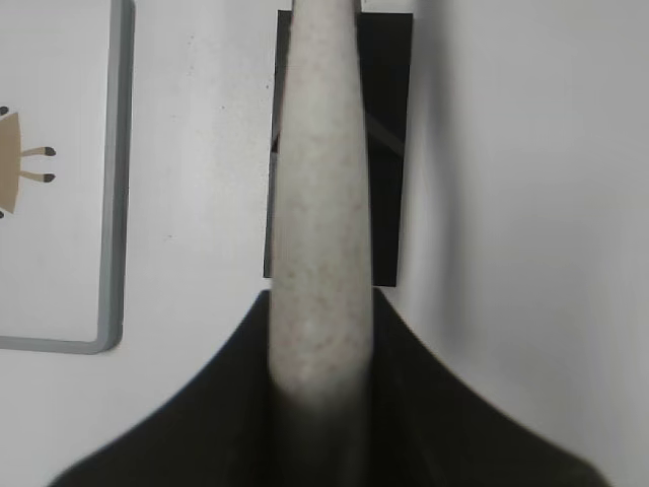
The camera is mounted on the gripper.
**Question:** How much distance separates the camera from the spot at pixel column 66, row 407 (millimetres)?
**Answer:** The camera is 311 mm from the spot at pixel column 66, row 407.

**Question:** Range to the spot at pixel column 598, row 94 (millimetres)?
**Answer:** Estimated at 281 mm.

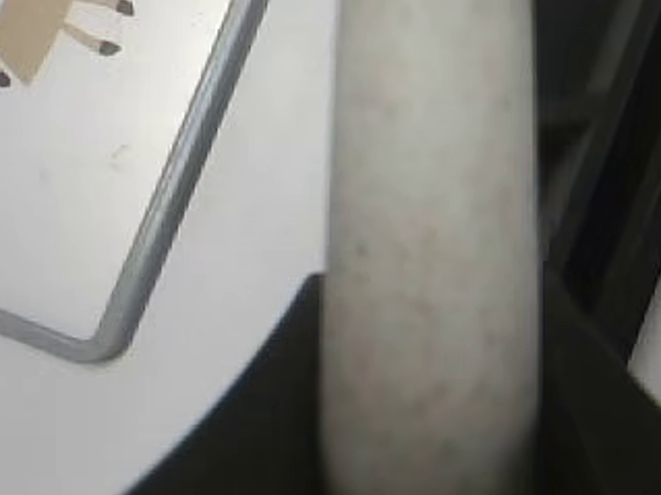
**Question:** How much distance separates the camera from the spot at pixel column 568, row 307 (millimetres)?
**Answer:** The camera is 105 mm from the spot at pixel column 568, row 307.

**Question:** Range to the spot at pixel column 340, row 386 (millimetres)?
**Answer:** Estimated at 81 mm.

